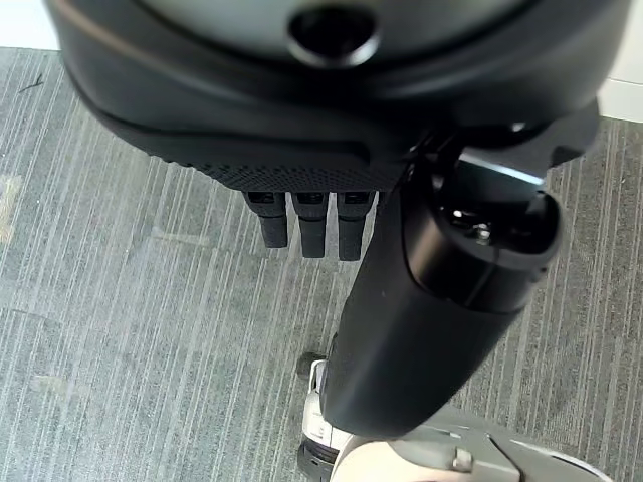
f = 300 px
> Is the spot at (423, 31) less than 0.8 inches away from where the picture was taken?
No
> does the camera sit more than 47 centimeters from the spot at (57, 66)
Yes
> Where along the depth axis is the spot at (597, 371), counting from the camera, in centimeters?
54.5 centimeters
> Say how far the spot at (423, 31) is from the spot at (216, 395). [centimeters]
71.3 centimeters
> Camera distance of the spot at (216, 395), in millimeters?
623 millimeters
